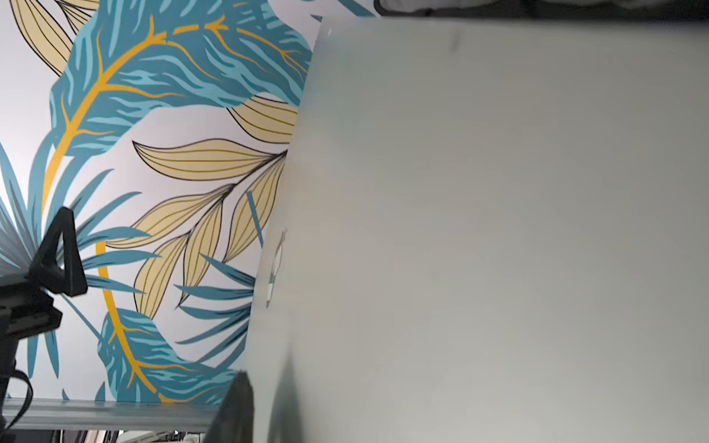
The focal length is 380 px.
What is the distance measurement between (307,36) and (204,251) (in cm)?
38.7

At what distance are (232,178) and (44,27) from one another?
13.43 inches

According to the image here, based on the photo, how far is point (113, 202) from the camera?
0.577m

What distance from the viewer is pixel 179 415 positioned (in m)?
0.754

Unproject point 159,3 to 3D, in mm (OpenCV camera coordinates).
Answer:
(-285, -297, 496)

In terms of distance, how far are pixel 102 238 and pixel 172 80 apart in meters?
0.274

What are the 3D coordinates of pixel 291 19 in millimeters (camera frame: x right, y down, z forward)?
(-100, -298, 571)

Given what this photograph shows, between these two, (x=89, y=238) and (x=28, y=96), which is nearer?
(x=28, y=96)

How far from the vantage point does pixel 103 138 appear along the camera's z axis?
53.6 centimetres

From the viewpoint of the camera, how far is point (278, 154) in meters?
0.644

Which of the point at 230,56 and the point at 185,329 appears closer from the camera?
the point at 230,56

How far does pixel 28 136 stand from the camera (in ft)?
1.631

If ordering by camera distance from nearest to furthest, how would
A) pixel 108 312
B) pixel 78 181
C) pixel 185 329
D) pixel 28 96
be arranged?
pixel 28 96, pixel 78 181, pixel 108 312, pixel 185 329

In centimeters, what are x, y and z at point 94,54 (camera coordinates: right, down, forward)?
(-38.0, -22.7, 48.9)

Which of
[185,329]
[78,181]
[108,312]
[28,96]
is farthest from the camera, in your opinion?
[185,329]

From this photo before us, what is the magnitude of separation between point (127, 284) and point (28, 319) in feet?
1.123

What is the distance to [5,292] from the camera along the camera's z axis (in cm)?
31.4

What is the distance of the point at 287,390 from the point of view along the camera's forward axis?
3.74 inches

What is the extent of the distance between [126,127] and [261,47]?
0.795 feet

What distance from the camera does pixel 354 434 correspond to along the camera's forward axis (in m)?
0.077

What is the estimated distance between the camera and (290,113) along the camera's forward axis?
625mm

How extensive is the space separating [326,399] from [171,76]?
582mm

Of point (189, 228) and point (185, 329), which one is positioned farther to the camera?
point (185, 329)
